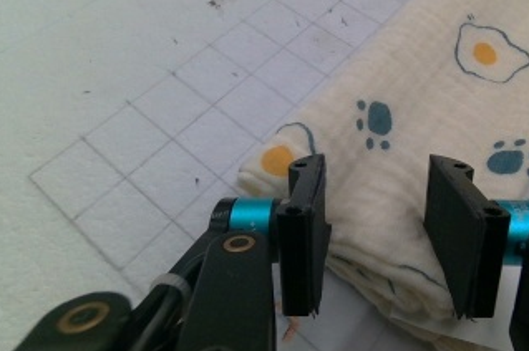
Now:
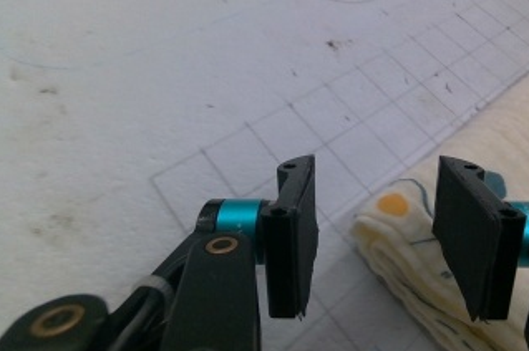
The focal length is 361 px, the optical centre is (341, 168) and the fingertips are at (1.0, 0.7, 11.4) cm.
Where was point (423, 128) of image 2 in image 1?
[318, 67]
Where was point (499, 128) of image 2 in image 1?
[390, 48]
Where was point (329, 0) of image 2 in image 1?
out of view
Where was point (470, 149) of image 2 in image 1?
[359, 78]
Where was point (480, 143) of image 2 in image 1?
[369, 69]
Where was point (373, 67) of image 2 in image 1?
[261, 16]
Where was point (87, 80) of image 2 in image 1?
out of view
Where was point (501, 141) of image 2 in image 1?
[391, 64]
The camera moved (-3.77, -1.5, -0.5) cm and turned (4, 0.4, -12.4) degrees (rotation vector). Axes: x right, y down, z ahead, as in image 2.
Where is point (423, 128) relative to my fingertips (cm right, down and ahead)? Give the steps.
In image 1: (318, 67)
Lens distortion: small
Corrected for the turn = (318, 67) rotated by (-4, -0.4, 12.4) degrees = (335, 91)
Disparity in x = 335 − 423 = -88 px
Pixels from centre = 335 − 341 = -6 px
Depth = (focal length × move right − pixels from centre × move ahead) ÷ disparity = (361 × (-3.77) − (-6) × (-0.5)) ÷ (-88) = (-1360.97 − 3) ÷ (-88) = -1363.97 ÷ (-88) = 15.5 cm
Right of the camera = (x − centre x) × depth ÷ focal length = (423 − 341) × 15.5 ÷ 361 = 3.5 cm
Down from the camera = (y − centre y) × depth ÷ focal length = (128 − 168) × 15.5 ÷ 361 = -1.7 cm
Offset = (right, down, depth) − fingertips = (3.5, -1.7, 15.5) − (1.0, 0.7, 11.4) = (2.5, -2.4, 4.1) cm
Would closing now pinch that exact spot? no
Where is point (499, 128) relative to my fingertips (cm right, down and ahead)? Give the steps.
In image 1: (390, 48)
Lens distortion: small
Corrected for the turn = (390, 48) rotated by (-4, -0.4, 12.4) degrees = (408, 88)
Disparity in x = 408 − 499 = -91 px
Pixels from centre = 408 − 341 = 67 px
Depth = (focal length × move right − pixels from centre × move ahead) ÷ disparity = (361 × (-3.77) − 67 × (-0.5)) ÷ (-91) = (-1360.97 − (-33.5)) ÷ (-91) = -1327.47 ÷ (-91) = 14.6 cm
Right of the camera = (x − centre x) × depth ÷ focal length = (499 − 341) × 14.6 ÷ 361 = 6.4 cm
Down from the camera = (y − centre y) × depth ÷ focal length = (128 − 168) × 14.6 ÷ 361 = -1.6 cm
Offset = (right, down, depth) − fingertips = (6.4, -1.6, 14.6) − (1.0, 0.7, 11.4) = (5.4, -2.3, 3.2) cm
Would closing now pinch that exact spot? no
